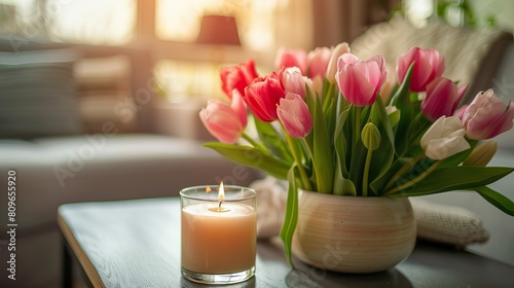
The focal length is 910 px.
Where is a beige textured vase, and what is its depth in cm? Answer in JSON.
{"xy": [354, 231], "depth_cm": 97.0}
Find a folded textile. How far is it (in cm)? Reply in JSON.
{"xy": [423, 209], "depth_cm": 115.3}
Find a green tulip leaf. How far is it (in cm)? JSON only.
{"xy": [290, 215], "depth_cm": 98.9}
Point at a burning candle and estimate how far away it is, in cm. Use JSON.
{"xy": [218, 234], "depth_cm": 95.3}
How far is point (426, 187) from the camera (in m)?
0.97
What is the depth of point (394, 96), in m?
1.01
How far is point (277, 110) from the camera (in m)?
0.92
